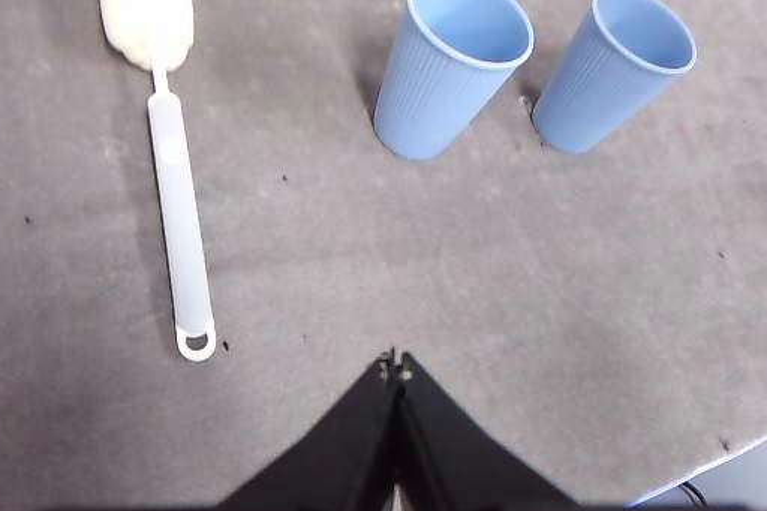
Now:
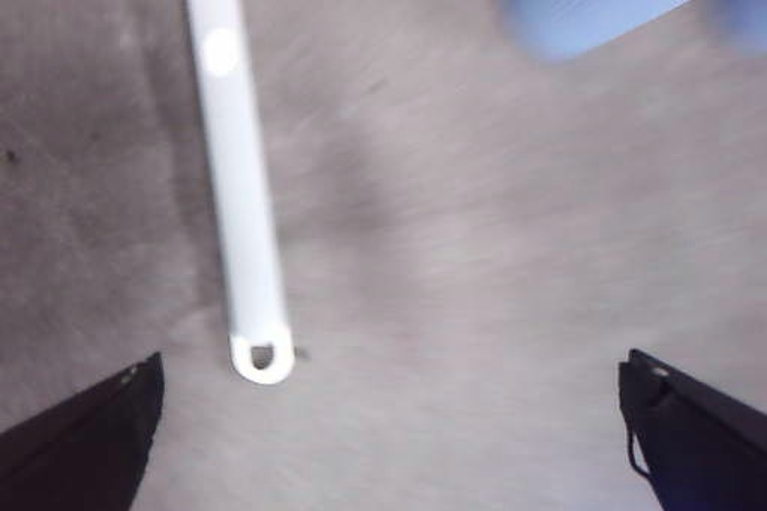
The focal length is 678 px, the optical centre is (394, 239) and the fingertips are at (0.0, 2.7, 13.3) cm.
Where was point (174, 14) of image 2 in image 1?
[141, 137]
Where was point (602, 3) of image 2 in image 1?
[430, 106]
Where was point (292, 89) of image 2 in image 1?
[223, 180]
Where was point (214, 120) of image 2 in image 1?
[167, 191]
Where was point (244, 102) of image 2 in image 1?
[188, 180]
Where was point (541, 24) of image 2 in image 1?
[398, 134]
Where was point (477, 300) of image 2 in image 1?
[359, 312]
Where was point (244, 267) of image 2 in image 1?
[185, 285]
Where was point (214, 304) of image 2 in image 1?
[163, 311]
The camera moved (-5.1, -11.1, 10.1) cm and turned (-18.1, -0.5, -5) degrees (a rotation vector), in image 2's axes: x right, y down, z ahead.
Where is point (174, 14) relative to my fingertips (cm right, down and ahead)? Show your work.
Same point in image 1: (141, 137)
Lens distortion: small
Corrected for the turn = (141, 137) rotated by (18.1, 0.5, 5) degrees = (141, -125)
Parallax in y = -125 − 14 = -139 px
Pixels from centre = -125 − 239 = -364 px
Depth = (focal length × move down − pixels from centre × move ahead) ÷ parallax = (678 × (-11.1) − (-364) × 10.1) ÷ (-139) = (-7525.8 − (-3676.4)) ÷ (-139) = -3849.4 ÷ (-139) = 27.7 cm
Right of the camera = (x − centre x) × depth ÷ focal length = (174 − 394) × 27.7 ÷ 678 = -9.0 cm
Down from the camera = (y − centre y) × depth ÷ focal length = (14 − 239) × 27.7 ÷ 678 = -9.2 cm
Offset = (right, down, depth) − fingertips = (-9.0, -9.2, 27.7) − (0.0, 2.7, 13.3) = (-9.0, -11.9, 14.4) cm
Between the fingers? no
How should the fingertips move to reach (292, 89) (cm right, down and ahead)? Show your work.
Same point in image 1: (223, 180)
Lens distortion: small
Corrected for the turn = (223, 180) rotated by (18.1, 0.5, 5) degrees = (231, -66)
Parallax in y = -66 − 89 = -155 px
Pixels from centre = -66 − 239 = -305 px
Depth = (focal length × move down − pixels from centre × move ahead) ÷ parallax = (678 × (-11.1) − (-305) × 10.1) ÷ (-155) = (-7525.8 − (-3080.5)) ÷ (-155) = -4445.3 ÷ (-155) = 28.7 cm
Right of the camera = (x − centre x) × depth ÷ focal length = (292 − 394) × 28.7 ÷ 678 = -4.3 cm
Down from the camera = (y − centre y) × depth ÷ focal length = (89 − 239) × 28.7 ÷ 678 = -6.3 cm
Offset = (right, down, depth) − fingertips = (-4.3, -6.3, 28.7) − (0.0, 2.7, 13.3) = (-4.3, -9.0, 15.4) cm
Between the fingers? no
